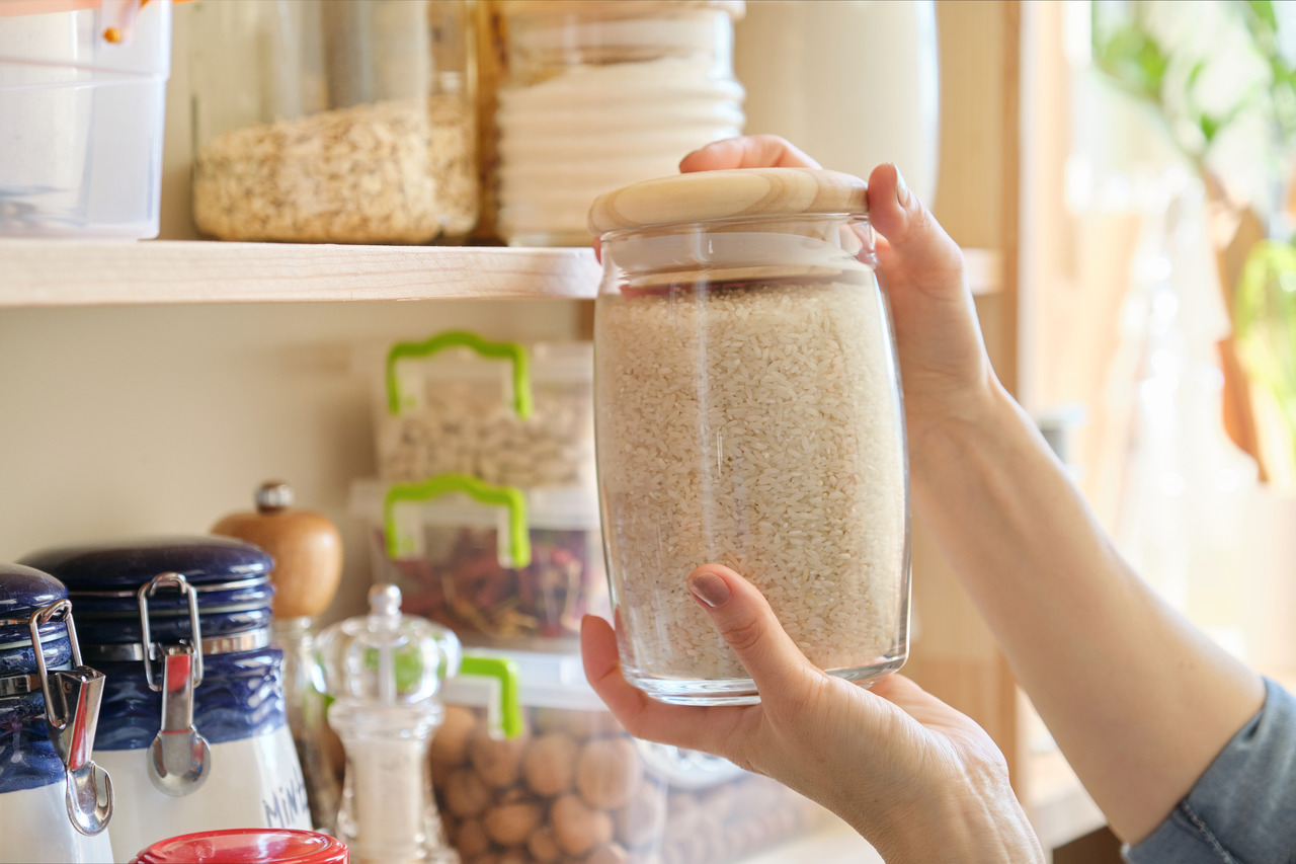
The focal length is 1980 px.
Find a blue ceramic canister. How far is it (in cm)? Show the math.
Location: (184, 684)
Edges: (143, 539), (226, 827)
Size in the image = sqrt((226 - 143)^2 + (827 - 539)^2) = 300 px
True size: about 11.3 cm
Distance from the camera = focal length * true size / size in the image = 1980 * 11.3 / 300 = 74.6 cm
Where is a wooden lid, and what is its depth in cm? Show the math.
Location: (729, 198)
Edges: (591, 208), (866, 187)
Size in the image = sqrt((866 - 591)^2 + (208 - 187)^2) = 276 px
True size: about 9.8 cm
Distance from the camera = focal length * true size / size in the image = 1980 * 9.8 / 276 = 70.3 cm
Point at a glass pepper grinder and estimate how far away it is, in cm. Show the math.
Location: (295, 633)
Edges: (278, 480), (328, 833)
Size in the image = sqrt((328 - 278)^2 + (833 - 480)^2) = 357 px
True size: about 16.0 cm
Distance from the camera = focal length * true size / size in the image = 1980 * 16.0 / 357 = 88.7 cm
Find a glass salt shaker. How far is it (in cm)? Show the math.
Location: (388, 728)
Edges: (383, 585), (396, 863)
Size in the image = sqrt((396 - 383)^2 + (863 - 585)^2) = 278 px
True size: about 12.4 cm
Distance from the camera = focal length * true size / size in the image = 1980 * 12.4 / 278 = 88.3 cm
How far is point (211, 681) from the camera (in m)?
0.753
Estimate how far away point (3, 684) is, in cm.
68.3
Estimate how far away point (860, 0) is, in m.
0.914
